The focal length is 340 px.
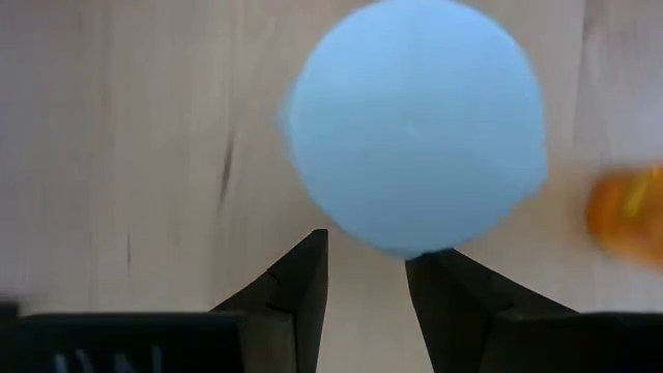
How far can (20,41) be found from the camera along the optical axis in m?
0.13

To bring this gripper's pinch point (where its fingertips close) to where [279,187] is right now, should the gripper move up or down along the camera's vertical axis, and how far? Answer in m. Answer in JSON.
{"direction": "up", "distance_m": 0.020}

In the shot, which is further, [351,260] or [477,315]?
[351,260]

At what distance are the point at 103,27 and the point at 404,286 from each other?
15.6 cm

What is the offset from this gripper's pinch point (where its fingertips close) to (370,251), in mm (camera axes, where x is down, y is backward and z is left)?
(5, -23, -4)

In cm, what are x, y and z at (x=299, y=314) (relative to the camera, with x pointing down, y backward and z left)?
(2.3, -6.3, 0.7)

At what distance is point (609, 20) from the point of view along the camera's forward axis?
0.13 m

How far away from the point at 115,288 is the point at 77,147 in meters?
0.06

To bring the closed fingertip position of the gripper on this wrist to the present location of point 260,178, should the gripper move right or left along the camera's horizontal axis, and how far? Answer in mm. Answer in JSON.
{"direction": "left", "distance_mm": 39}

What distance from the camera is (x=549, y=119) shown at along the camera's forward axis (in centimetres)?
13.2

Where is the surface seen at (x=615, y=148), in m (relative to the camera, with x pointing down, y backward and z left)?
(-0.016, -0.133, -0.113)

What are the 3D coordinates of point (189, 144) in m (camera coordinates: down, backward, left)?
(-0.018, -0.131, 0.057)

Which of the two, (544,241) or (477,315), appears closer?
(477,315)

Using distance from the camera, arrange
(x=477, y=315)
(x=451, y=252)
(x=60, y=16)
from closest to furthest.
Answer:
(x=477, y=315) → (x=451, y=252) → (x=60, y=16)

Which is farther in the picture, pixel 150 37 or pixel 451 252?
pixel 150 37

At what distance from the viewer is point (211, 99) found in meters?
0.13

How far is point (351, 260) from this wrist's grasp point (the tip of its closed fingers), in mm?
25

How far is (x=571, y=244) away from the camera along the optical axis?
13.3 centimetres

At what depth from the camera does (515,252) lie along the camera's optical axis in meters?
0.13

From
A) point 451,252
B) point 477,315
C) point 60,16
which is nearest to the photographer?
point 477,315

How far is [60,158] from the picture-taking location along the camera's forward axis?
13.0 cm

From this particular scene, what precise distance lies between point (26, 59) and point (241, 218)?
0.10 meters

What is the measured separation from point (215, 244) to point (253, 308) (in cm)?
7.9

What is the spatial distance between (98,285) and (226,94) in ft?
0.30

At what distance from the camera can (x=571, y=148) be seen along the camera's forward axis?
0.13m

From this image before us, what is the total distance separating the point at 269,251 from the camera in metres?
0.13

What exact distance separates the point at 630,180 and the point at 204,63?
168mm
